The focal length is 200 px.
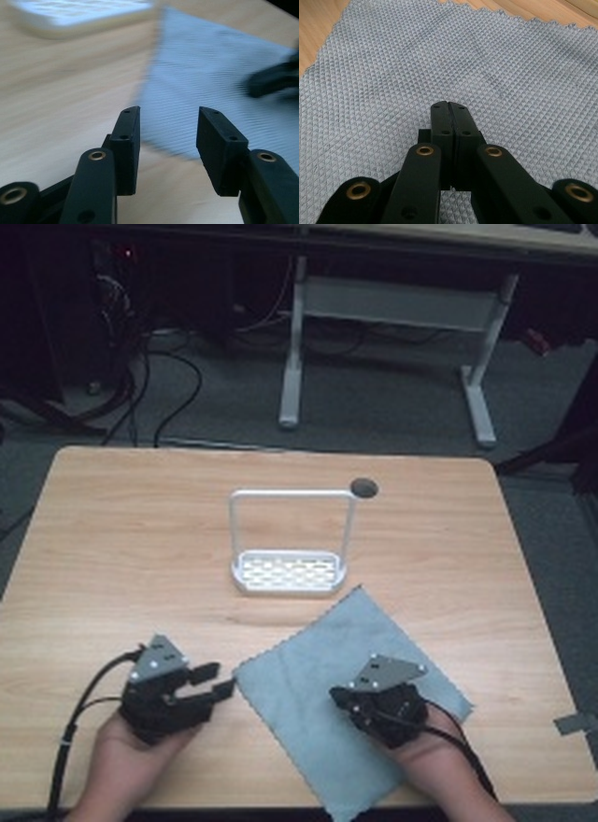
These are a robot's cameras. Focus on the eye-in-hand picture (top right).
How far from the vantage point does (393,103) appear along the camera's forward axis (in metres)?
0.121

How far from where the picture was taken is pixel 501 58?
0.467 feet

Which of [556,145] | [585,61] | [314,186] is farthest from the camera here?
[585,61]

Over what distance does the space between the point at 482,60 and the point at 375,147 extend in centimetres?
8.9

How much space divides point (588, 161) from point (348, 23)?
179 millimetres

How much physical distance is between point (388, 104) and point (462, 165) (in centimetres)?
6.3

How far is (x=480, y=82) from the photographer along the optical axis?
0.133 metres

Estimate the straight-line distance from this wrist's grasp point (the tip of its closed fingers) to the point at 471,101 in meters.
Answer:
0.025

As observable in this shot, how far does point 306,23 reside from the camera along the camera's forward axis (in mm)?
145

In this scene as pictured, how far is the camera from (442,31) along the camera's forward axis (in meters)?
0.148

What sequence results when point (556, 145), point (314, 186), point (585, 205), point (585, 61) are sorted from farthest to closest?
point (585, 61) > point (556, 145) > point (314, 186) > point (585, 205)

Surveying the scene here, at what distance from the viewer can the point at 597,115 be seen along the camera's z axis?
0.421ft

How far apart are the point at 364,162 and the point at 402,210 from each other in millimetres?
67

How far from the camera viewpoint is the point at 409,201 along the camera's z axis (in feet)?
0.160

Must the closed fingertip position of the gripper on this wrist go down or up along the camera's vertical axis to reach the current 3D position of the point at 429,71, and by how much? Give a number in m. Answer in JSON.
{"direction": "up", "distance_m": 0.033}

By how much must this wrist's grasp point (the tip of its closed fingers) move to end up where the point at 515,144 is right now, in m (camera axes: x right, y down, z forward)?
(0.039, 0.012, 0.006)

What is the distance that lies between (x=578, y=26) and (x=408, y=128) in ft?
0.510

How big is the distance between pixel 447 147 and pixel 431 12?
0.398 ft

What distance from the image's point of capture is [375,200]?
51 millimetres

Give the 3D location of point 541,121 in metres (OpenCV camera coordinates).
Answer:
(0.054, 0.006, 0.123)

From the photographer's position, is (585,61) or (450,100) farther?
(585,61)

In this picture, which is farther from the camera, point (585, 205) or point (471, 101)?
point (471, 101)

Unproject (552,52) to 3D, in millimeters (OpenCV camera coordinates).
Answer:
(73, -42, 149)

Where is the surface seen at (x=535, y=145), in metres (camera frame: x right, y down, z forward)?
(0.049, 0.019, 0.119)

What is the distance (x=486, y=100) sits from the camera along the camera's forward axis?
0.128 meters

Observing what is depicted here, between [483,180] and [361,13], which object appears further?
[361,13]

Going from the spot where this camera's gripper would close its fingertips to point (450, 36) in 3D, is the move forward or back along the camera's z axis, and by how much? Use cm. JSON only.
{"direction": "forward", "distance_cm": 3.4}
